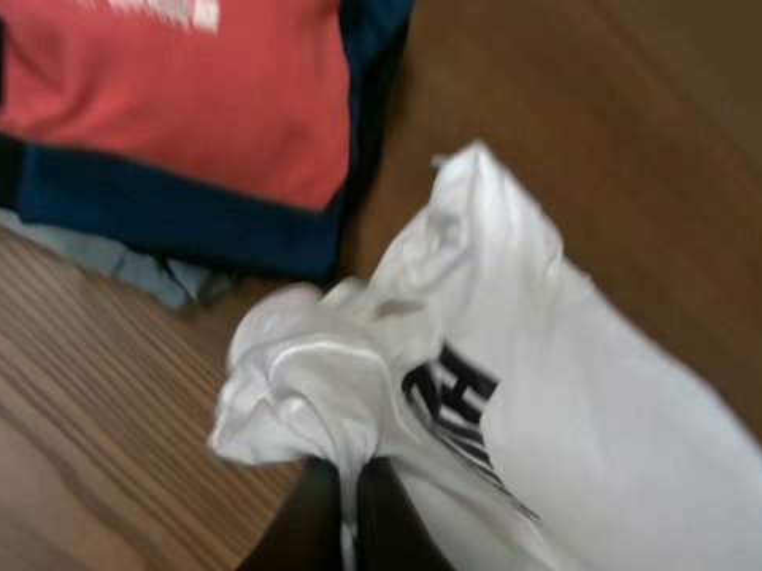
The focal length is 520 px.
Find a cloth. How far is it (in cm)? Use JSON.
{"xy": [227, 113], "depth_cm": 24.1}
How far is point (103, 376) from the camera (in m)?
0.352
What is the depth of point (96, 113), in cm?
23.4
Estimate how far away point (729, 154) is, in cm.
53.2
